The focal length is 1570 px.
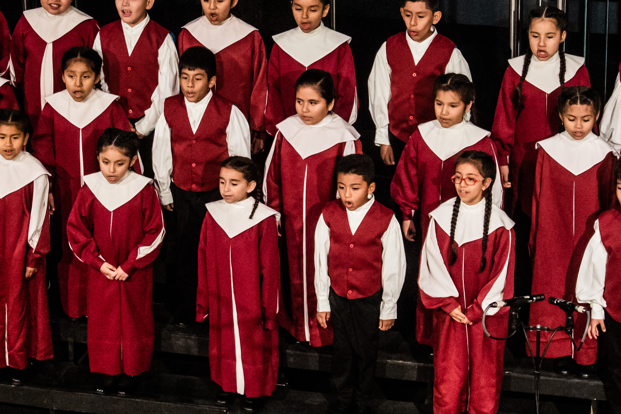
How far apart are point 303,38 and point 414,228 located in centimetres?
111

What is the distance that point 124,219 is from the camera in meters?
7.14

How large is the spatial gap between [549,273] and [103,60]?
8.15 ft

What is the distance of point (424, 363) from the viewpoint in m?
7.40

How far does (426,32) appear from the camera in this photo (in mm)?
7576

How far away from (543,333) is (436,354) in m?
0.53

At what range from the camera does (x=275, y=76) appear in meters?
7.79

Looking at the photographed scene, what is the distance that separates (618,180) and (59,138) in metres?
2.72

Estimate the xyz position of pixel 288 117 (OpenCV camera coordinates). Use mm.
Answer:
(-108, -439, 7644)

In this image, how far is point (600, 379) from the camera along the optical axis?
7.22 metres

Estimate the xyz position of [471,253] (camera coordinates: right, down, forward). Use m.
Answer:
(0.69, 0.20, 6.79)

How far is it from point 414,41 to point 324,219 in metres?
1.20

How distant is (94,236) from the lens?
7.21m

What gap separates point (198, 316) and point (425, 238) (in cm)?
112

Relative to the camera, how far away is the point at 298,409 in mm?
7333

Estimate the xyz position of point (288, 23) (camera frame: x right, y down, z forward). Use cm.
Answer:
(-11, -94, 801)

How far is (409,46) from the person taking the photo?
7634mm

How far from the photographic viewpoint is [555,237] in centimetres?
717
